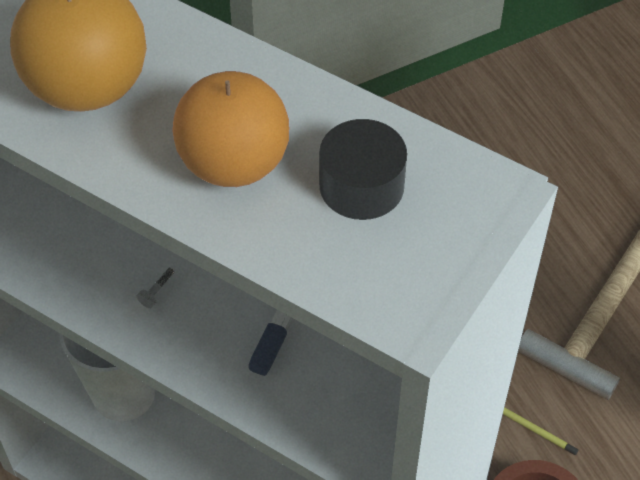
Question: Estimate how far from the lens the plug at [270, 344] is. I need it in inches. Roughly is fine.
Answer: 38

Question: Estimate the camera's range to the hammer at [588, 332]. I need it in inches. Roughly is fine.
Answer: 58

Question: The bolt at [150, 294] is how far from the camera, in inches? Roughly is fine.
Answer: 39

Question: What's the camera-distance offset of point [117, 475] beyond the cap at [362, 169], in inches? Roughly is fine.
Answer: 24

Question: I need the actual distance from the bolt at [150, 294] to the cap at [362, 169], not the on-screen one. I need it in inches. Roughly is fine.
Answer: 11

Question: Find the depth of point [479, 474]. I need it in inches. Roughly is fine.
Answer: 43

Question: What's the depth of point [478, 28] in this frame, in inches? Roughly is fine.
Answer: 111

